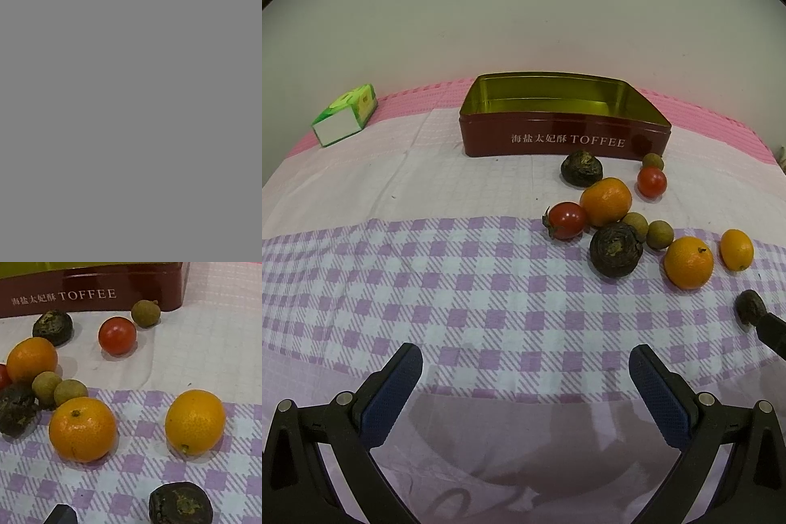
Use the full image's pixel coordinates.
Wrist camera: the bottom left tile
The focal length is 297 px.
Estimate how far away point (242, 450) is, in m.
0.188
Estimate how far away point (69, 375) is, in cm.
22.8
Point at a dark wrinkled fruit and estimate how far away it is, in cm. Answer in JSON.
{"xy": [180, 512], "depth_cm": 14.5}
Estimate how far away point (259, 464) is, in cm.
18.3
